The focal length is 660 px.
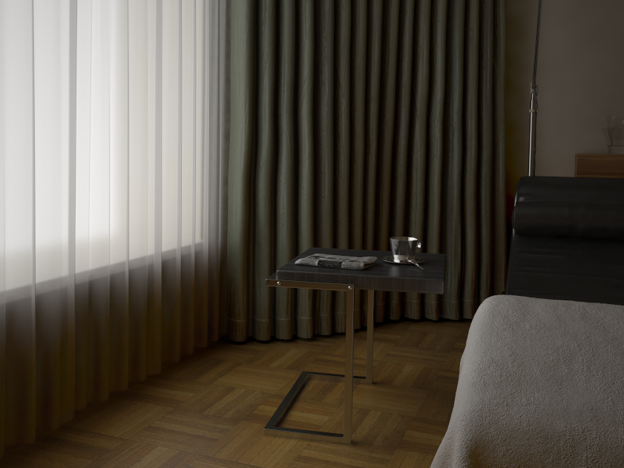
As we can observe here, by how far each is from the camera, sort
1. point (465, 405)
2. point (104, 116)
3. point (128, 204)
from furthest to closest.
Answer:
point (128, 204)
point (104, 116)
point (465, 405)

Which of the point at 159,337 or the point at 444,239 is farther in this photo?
the point at 444,239

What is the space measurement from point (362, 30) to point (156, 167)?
4.15ft

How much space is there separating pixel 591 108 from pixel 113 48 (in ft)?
8.41

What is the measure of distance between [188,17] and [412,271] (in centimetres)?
138

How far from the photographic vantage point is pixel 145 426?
7.10 ft

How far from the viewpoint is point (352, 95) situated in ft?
10.2

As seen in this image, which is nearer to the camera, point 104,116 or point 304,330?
point 104,116

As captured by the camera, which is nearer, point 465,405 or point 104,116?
point 465,405

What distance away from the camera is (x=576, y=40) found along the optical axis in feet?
11.5

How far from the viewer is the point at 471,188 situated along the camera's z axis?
11.2 ft

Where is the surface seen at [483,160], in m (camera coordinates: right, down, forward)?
(0.91, -0.39, 3.45)

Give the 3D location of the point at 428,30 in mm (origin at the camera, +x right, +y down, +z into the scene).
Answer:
(590, -1027, 3241)

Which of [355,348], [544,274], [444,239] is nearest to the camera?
[544,274]

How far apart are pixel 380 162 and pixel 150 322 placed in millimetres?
1408

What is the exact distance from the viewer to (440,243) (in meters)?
3.42

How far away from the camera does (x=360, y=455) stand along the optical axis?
200 cm

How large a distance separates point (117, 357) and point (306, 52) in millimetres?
1543

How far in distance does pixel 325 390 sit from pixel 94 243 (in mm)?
998

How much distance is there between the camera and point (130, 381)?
2450 mm

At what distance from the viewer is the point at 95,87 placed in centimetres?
213

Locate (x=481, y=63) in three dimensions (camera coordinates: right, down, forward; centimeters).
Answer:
(90, -90, 341)

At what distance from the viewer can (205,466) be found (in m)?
1.91
